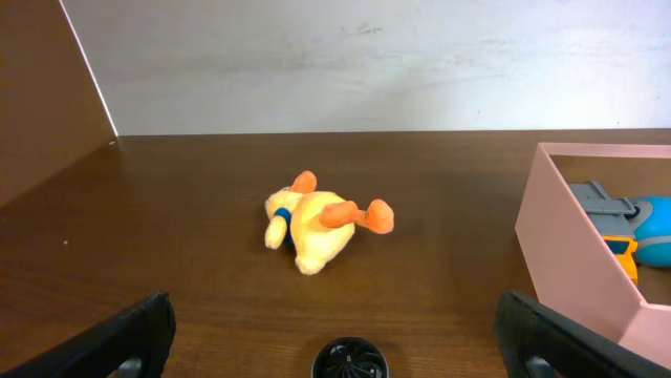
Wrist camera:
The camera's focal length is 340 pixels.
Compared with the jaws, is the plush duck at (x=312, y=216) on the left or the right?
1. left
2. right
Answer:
1
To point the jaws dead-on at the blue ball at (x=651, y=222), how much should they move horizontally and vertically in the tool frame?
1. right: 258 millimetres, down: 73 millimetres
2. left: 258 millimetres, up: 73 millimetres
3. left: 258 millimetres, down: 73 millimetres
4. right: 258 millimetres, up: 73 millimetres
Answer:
1
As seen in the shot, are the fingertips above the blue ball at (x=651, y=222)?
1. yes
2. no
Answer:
2
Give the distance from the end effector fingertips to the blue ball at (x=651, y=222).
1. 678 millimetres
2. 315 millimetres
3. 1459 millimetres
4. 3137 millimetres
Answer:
2
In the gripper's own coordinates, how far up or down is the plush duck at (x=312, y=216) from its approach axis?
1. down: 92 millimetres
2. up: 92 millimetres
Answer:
1
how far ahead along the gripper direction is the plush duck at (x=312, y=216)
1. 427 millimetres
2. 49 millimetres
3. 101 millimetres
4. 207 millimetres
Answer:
4
